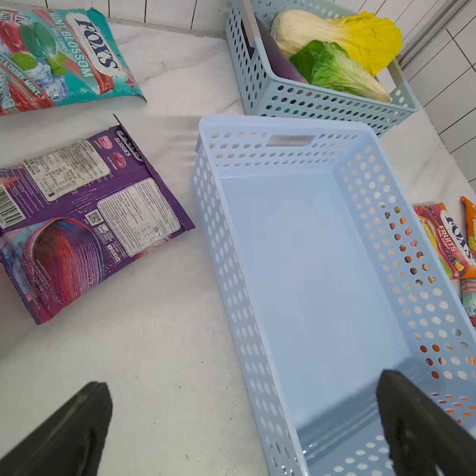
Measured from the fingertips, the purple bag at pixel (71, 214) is 0.208 meters away.
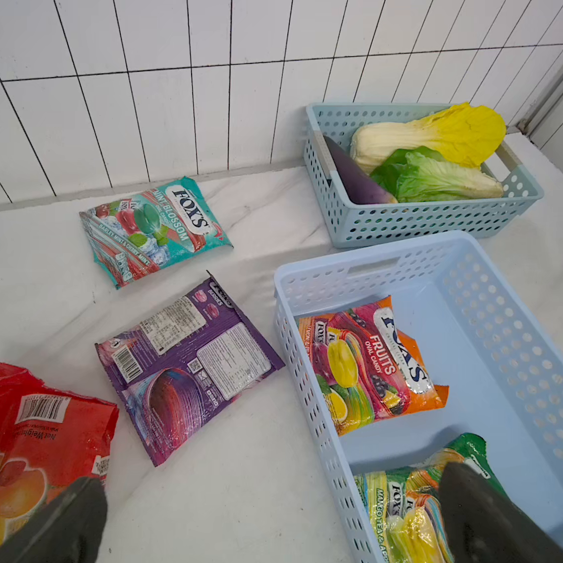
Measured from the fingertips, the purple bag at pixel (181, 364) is 0.252 meters away.
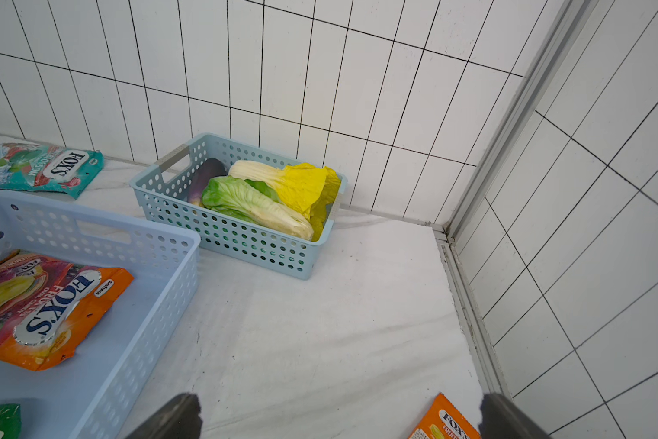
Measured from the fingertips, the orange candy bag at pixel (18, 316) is 0.391 meters away.
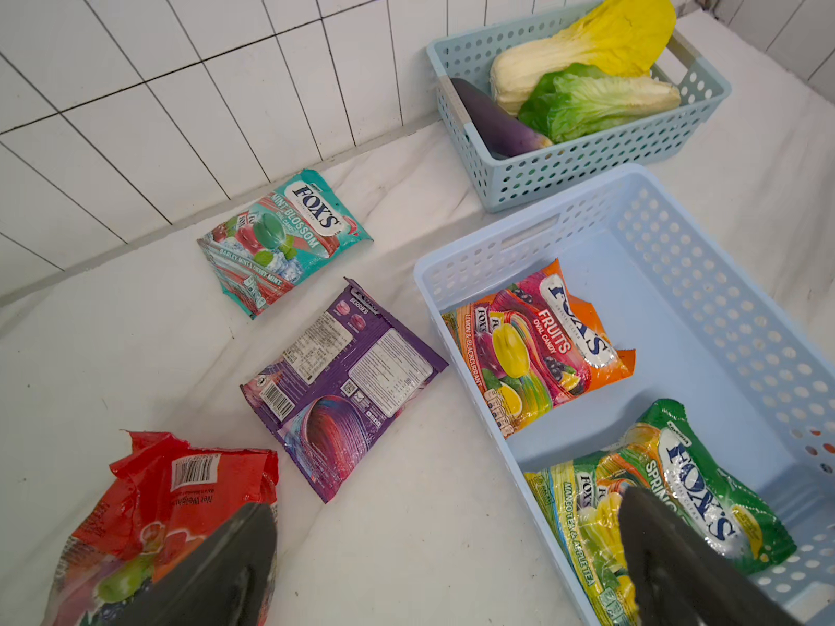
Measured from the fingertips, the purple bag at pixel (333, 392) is 0.245 meters away.
